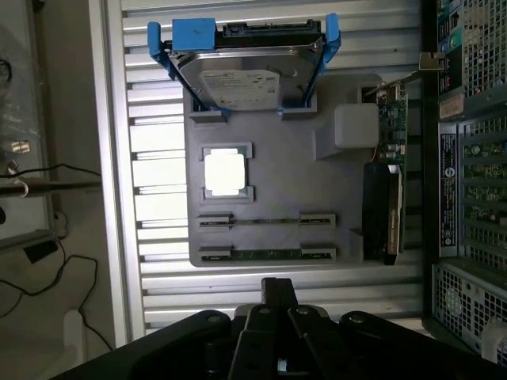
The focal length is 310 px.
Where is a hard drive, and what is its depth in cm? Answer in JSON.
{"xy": [242, 79], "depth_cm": 24.0}
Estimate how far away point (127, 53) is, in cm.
35.5
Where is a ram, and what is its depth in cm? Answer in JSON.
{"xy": [265, 255], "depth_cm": 34.2}
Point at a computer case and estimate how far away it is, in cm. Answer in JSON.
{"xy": [467, 199], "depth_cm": 31.0}
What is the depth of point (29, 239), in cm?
102.5
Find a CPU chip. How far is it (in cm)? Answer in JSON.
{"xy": [226, 171], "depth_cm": 33.3}
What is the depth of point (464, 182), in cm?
31.3
